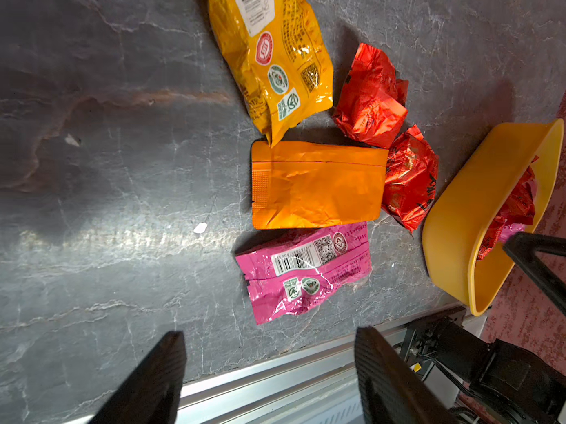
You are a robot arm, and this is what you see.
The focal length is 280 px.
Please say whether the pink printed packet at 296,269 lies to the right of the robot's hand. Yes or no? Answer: Yes.
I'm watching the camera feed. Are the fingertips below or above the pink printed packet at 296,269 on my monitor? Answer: Below.
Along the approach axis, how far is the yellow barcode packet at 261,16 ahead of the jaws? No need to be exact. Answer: Approximately 9 cm.
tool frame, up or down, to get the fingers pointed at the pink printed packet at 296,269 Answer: Down.
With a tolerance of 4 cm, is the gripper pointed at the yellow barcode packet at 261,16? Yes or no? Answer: No.
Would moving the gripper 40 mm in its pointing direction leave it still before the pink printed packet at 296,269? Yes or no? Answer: Yes.
